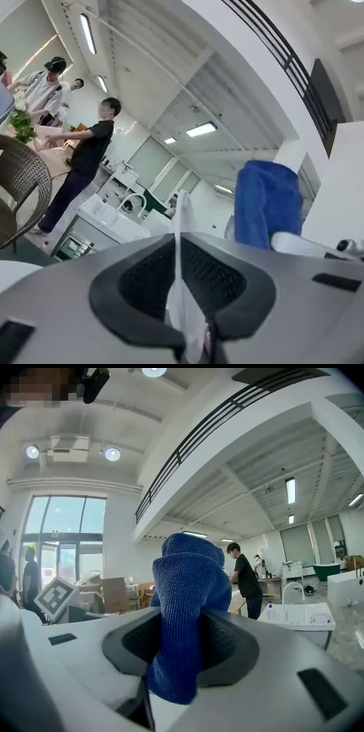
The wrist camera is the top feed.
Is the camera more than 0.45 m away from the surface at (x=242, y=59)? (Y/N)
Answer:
Y
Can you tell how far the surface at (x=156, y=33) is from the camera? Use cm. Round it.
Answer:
Its depth is about 154 cm.
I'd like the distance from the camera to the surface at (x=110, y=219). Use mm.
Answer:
Looks like 1110 mm.
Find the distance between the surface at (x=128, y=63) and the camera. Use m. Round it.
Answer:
Depth: 2.67 m.
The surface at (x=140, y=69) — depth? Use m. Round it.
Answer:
Roughly 2.66 m from the viewpoint.
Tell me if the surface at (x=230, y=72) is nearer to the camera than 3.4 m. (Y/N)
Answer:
Y
